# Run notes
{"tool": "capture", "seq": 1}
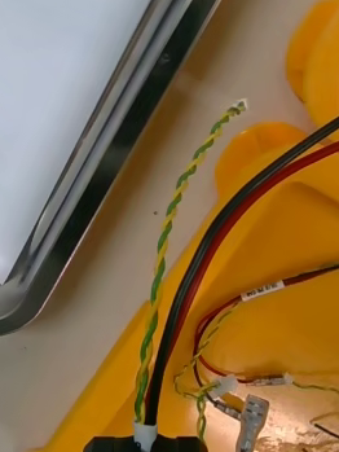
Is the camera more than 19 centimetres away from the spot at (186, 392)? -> yes
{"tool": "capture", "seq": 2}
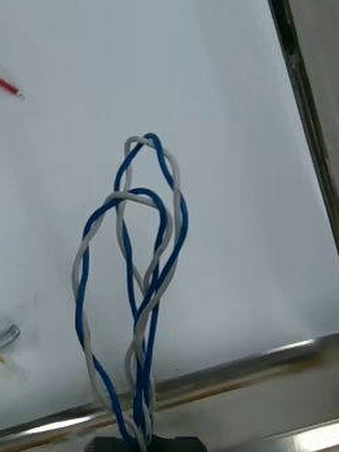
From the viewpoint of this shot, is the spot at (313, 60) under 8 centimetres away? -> no
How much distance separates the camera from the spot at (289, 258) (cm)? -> about 18.7 centimetres
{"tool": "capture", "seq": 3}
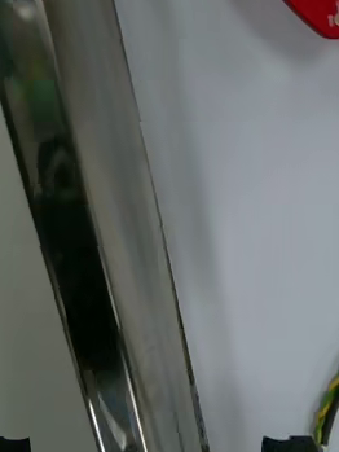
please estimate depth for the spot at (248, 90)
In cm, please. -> about 11.5 centimetres
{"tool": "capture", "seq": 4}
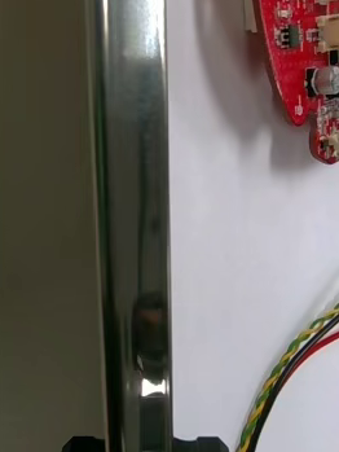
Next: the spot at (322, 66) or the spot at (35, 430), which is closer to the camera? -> the spot at (35, 430)
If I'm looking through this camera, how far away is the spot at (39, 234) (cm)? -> about 12.0 centimetres
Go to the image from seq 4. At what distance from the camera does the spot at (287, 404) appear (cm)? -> about 20.4 centimetres
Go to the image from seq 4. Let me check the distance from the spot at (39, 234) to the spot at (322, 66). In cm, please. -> about 11.0 centimetres
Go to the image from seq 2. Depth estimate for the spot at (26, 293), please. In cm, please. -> about 18.7 centimetres
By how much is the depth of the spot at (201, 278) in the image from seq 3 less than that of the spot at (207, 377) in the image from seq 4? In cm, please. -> 3.7 centimetres
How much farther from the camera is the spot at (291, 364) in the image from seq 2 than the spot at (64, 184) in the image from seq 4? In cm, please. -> 7.1 centimetres
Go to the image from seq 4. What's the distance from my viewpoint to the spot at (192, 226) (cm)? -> about 15.4 centimetres
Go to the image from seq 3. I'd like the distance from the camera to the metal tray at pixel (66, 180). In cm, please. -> about 9.2 centimetres
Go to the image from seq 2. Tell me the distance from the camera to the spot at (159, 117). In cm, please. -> about 17.0 centimetres
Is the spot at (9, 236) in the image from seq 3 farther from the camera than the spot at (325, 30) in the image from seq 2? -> no
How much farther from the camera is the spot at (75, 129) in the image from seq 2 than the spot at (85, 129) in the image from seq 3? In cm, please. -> 7.8 centimetres
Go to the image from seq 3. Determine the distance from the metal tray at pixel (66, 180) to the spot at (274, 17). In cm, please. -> about 5.8 centimetres
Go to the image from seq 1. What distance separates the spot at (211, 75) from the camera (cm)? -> about 23.7 centimetres
